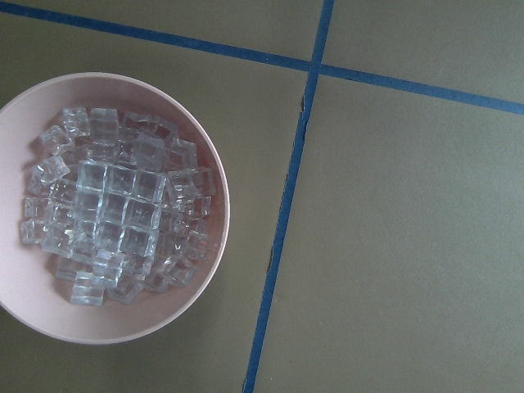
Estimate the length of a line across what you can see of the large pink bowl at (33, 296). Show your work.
Actual size ~ 20.0 cm
Edge pixels: (114, 74), (114, 341)
Size in pixels = 341 - 74 = 267 px
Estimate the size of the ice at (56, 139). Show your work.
Actual size ~ 2.3 cm
Edge pixels: (44, 148), (65, 133)
Size in pixels = sqrt((65 - 44)**2 + (148 - 133)**2) = 26 px
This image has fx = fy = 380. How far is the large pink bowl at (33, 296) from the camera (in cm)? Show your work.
Depth = focal length * actual size / size in pixels = 380 * 20.0 / 267 = 28.5 cm
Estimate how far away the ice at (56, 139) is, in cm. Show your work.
Depth = focal length * actual size / size in pixels = 380 * 2.3 / 26 = 33.6 cm
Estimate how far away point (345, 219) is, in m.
0.372
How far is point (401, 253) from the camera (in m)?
0.372
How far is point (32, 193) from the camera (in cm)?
33.2
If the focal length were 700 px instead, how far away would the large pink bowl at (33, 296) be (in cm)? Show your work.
Depth = focal length * actual size / size in pixels = 700 * 20.0 / 267 = 52.4 cm
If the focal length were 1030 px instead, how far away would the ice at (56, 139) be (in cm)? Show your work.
Depth = focal length * actual size / size in pixels = 1030 * 2.3 / 26 = 91.1 cm
